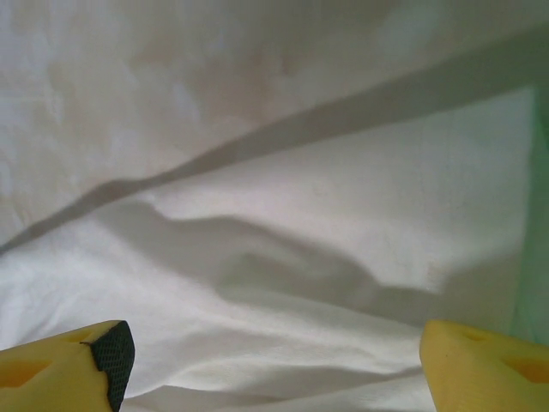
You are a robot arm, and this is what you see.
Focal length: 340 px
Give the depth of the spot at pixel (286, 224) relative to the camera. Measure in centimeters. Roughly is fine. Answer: 12
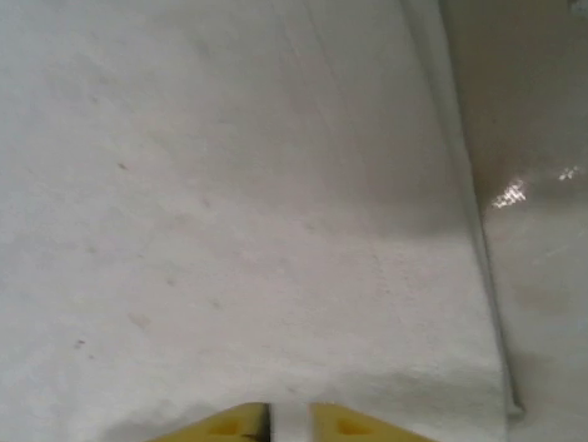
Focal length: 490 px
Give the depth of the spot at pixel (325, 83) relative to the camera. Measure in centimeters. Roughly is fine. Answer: 10
